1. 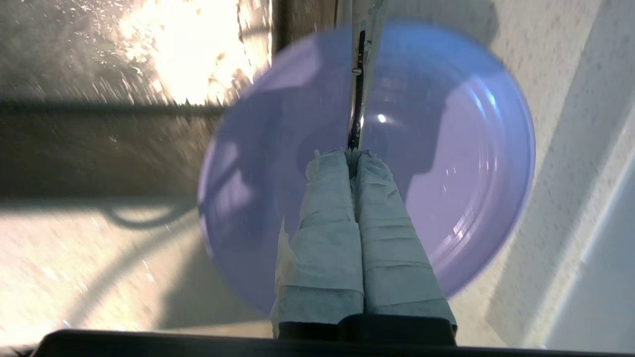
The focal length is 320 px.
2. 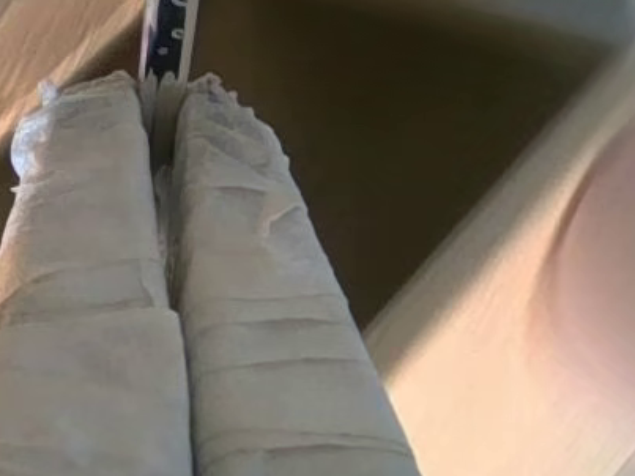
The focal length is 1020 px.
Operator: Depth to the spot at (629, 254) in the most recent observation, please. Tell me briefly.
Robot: Estimated at 36.9 cm.
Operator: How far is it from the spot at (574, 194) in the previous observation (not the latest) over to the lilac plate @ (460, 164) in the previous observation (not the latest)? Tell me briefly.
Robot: Close to 8.5 cm.
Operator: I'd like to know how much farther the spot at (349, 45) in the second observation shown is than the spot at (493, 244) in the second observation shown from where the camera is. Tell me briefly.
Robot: Approximately 7.2 cm.
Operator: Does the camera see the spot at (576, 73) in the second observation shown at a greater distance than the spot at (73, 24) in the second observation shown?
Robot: no
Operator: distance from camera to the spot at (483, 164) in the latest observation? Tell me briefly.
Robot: Estimated at 36.0 cm.
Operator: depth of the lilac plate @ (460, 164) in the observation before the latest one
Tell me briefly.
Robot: 20.9 cm, roughly.
